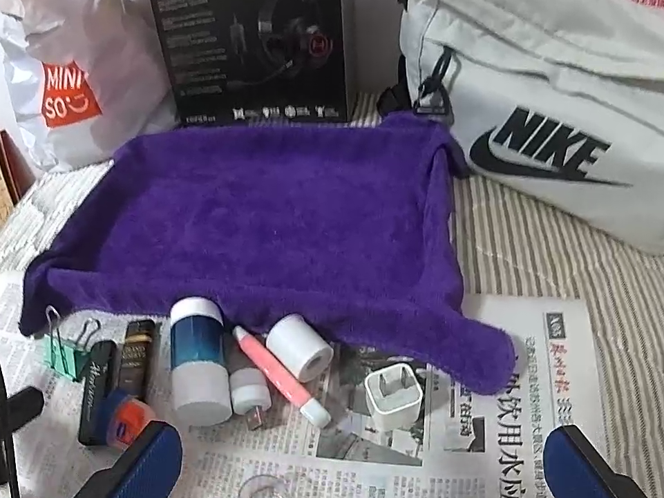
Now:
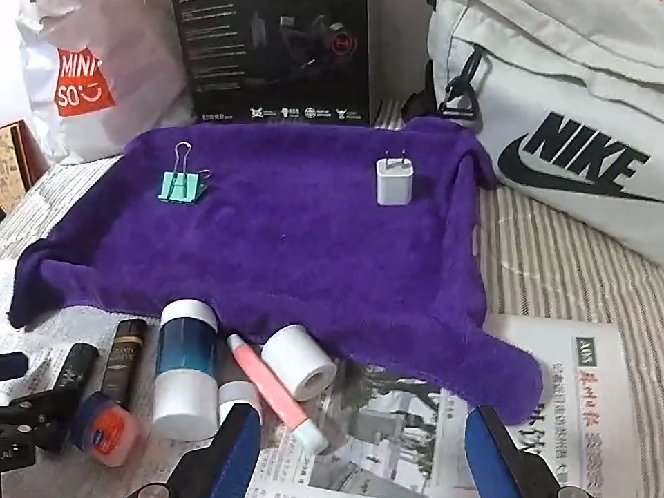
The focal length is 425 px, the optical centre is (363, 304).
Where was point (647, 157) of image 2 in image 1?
[608, 145]
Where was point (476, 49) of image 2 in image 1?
[445, 50]
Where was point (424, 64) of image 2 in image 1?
[397, 60]
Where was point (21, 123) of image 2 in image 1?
[3, 133]
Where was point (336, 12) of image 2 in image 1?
[311, 16]
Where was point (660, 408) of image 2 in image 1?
[627, 373]
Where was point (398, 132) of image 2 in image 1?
[375, 129]
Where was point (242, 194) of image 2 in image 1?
[232, 194]
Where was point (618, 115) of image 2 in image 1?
[580, 107]
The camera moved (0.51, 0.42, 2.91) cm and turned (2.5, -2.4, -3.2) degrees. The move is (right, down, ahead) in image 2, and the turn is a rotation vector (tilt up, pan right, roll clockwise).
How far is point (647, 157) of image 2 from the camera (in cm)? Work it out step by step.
In image 1: (608, 145)
Lens distortion: too large to triangulate
Depth: about 23.6 cm
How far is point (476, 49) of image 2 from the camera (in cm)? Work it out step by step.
In image 1: (445, 50)
Lens distortion: too large to triangulate
Depth: about 28.0 cm
